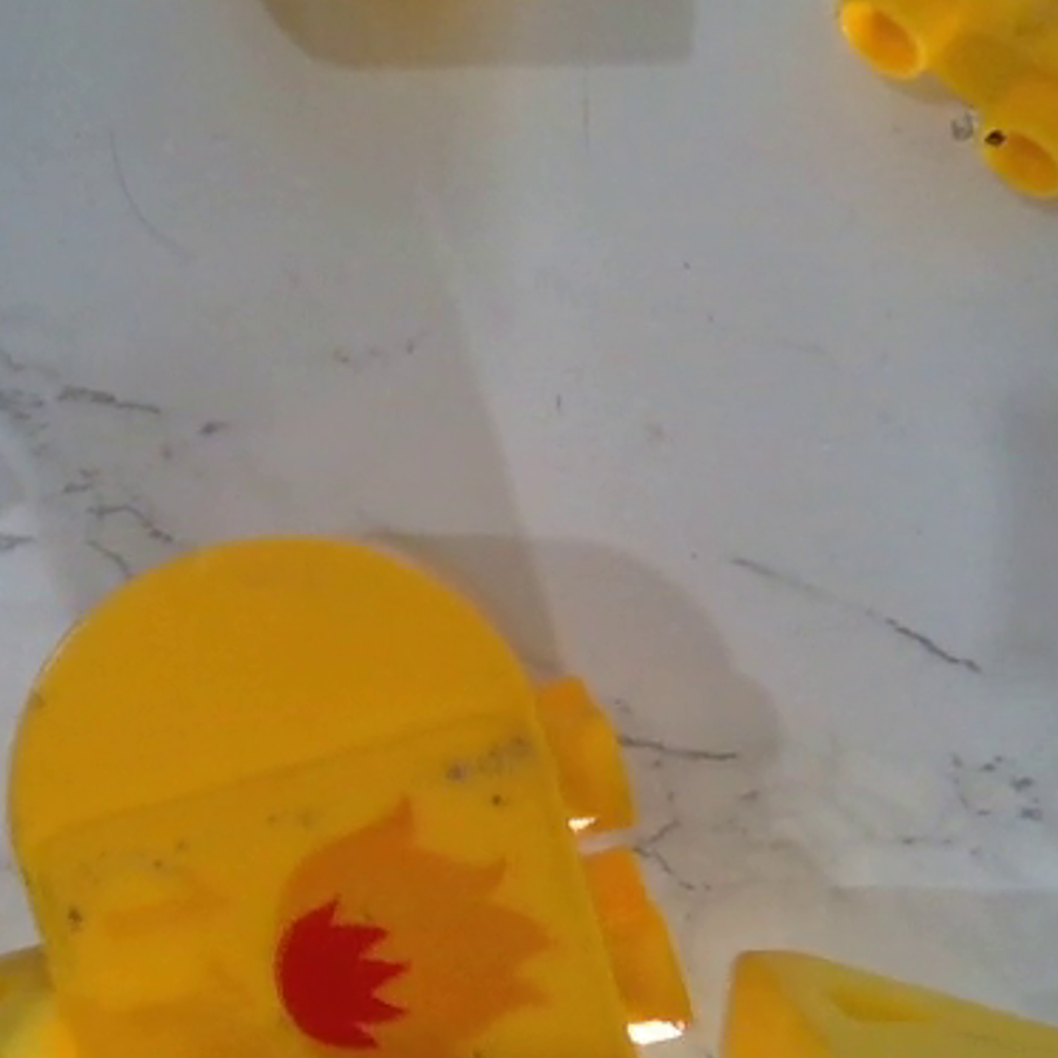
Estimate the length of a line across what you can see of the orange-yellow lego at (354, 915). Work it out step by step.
Actual size ≈ 3.7 cm
Edges: (60, 998), (578, 853)
Size in pixels = √((578 − 60)² + (998 − 853)²) = 538 px
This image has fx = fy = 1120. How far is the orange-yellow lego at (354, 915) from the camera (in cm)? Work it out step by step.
Distance = focal length × actual size / size in pixels = 1120 × 3.7 / 538 = 7.7 cm
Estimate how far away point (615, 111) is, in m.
0.103
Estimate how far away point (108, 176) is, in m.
0.106
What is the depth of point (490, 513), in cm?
10.6
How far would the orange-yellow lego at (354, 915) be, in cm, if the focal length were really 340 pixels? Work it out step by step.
Distance = focal length × actual size / size in pixels = 340 × 3.7 / 538 = 2.3 cm
